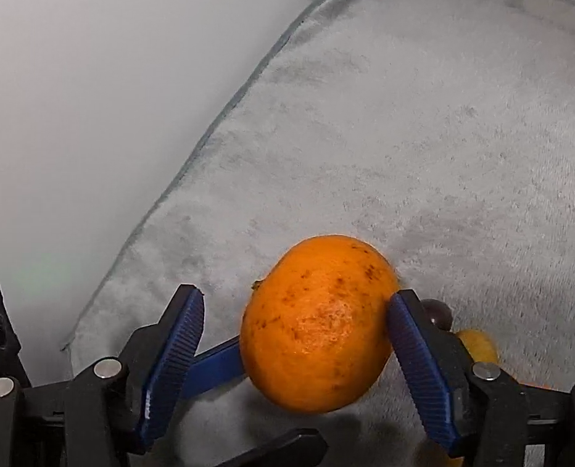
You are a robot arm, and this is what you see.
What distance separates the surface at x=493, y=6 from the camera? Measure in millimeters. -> approximately 178 mm
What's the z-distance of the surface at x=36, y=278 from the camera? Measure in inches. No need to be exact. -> approximately 10 in
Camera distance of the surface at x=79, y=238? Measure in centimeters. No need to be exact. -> approximately 27 cm
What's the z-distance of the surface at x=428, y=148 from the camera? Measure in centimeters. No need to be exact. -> approximately 18 cm
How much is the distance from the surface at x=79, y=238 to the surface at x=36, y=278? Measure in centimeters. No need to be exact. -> approximately 5 cm
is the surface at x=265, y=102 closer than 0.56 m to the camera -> yes
